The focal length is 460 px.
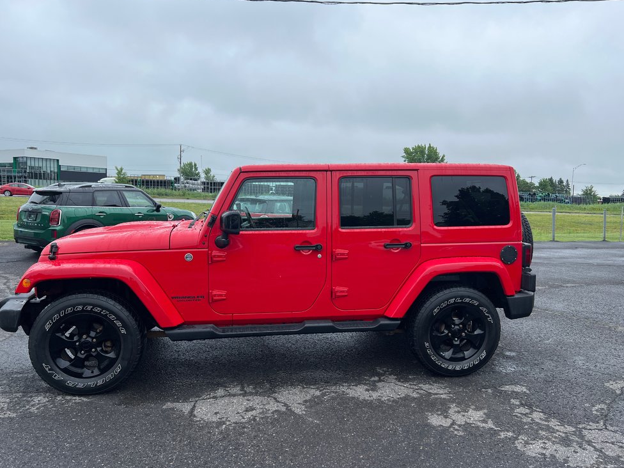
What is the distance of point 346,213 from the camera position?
411 centimetres

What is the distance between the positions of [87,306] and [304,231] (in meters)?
1.85

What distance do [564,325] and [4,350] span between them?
6.57 m

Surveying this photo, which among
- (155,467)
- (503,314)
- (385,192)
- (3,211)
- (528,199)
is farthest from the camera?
(528,199)

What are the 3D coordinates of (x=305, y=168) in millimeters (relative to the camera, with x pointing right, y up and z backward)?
(-53, 578, -4102)

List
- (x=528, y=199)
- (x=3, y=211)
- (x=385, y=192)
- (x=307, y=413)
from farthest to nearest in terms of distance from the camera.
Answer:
(x=528, y=199) > (x=3, y=211) > (x=385, y=192) > (x=307, y=413)

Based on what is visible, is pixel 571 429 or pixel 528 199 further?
pixel 528 199

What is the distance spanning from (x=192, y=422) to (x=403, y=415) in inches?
61.8

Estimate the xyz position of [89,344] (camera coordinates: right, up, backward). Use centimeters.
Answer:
(-183, -92, -385)

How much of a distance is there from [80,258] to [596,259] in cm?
1354

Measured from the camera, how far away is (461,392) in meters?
3.91

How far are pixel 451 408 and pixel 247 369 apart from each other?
1867 mm

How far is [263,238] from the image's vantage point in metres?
3.97

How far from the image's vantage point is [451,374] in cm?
419

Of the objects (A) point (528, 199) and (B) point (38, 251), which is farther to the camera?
(A) point (528, 199)

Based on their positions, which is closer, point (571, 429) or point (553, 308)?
point (571, 429)

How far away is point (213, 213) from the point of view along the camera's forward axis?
393 centimetres

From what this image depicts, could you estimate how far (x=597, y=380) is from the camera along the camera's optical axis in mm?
4191

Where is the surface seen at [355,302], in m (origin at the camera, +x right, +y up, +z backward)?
(0.39, -0.61, -4.16)

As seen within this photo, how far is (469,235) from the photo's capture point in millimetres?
4234

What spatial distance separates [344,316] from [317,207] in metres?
1.02

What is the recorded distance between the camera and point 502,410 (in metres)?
3.60

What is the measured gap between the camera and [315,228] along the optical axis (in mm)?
4043
